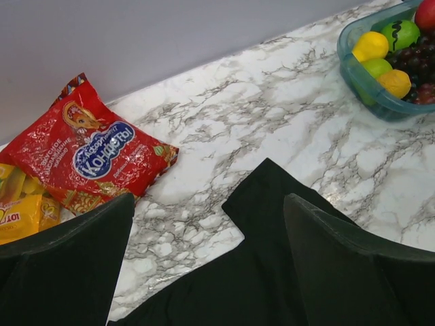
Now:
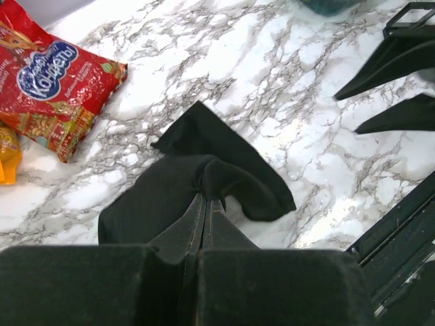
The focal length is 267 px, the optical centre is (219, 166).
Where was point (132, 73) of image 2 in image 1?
[182, 156]
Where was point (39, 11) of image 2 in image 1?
[109, 89]
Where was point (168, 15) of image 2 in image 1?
[226, 103]
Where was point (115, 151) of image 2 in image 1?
[150, 236]
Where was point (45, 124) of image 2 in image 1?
[88, 202]
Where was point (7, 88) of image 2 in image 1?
[62, 164]
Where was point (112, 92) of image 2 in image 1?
[159, 174]
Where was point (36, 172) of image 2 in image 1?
hidden
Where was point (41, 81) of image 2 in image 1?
[95, 160]
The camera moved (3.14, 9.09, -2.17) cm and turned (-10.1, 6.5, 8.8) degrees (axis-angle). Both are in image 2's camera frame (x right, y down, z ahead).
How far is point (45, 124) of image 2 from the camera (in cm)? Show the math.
Match in image 1: (88, 202)
Lens distortion: small
Without the rotation = (88, 202) rotated by (10.1, -6.5, -8.8) degrees = (54, 179)
Disparity in y = 179 − 124 = 55 px
Pixels from centre = 179 − 166 = 13 px
Depth = (focal length × move down − pixels from centre × move ahead) / disparity = (267 × 9.09 − 13 × (-2.17)) / 55 = (2427.03 − (-28.21)) / 55 = 2455.24 / 55 = 44.6 cm
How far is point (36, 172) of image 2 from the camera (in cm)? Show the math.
Match in image 1: hidden, so can't triangulate
Depth ≈ 47.1 cm
